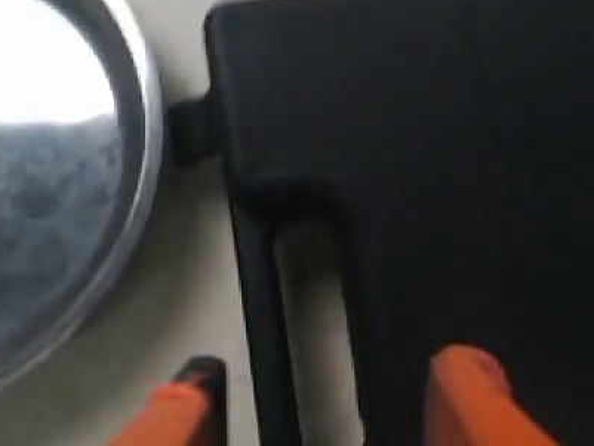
(1) How much farther than point <304, 135> is point <43, 378> from the camera?
Solution: Measured from the camera, point <43, 378> sits behind point <304, 135> by 40 millimeters.
(2) How far back from the lens is point <342, 274>?
Solution: Point <342, 274> sits 265 millimeters from the camera.
(3) What depth does the camera see point <424, 113> at?
Solution: The distance between the camera and point <424, 113> comes out to 257 millimeters.
(4) Give me the depth of point <151, 42>.
Solution: Point <151, 42> has a depth from the camera of 313 millimeters.
(5) How far away does point <80, 353> sit from the point where this was shot?
Solution: The depth of point <80, 353> is 294 millimeters.
